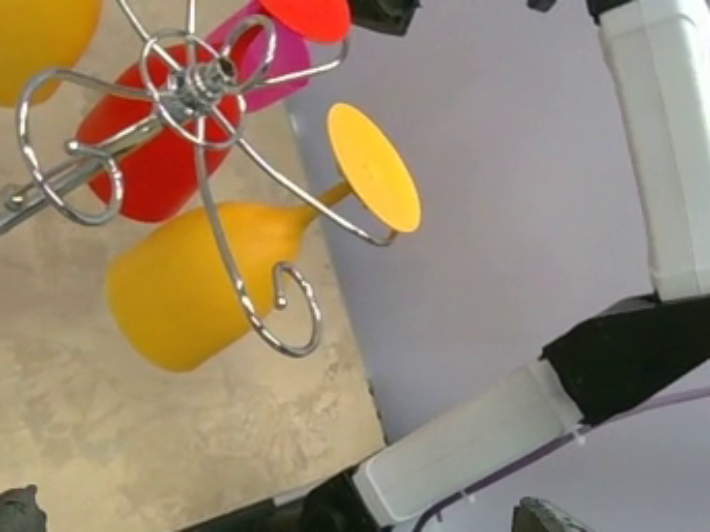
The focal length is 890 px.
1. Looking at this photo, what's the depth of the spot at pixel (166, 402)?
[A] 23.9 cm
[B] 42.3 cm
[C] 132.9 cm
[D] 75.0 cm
D
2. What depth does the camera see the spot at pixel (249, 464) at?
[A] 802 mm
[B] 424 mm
A
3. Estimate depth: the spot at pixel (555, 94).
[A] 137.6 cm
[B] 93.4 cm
B
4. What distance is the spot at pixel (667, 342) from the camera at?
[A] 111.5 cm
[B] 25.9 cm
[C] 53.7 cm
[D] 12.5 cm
C
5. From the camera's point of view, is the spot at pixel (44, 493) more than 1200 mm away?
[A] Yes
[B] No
B
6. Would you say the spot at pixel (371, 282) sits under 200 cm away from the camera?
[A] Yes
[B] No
A
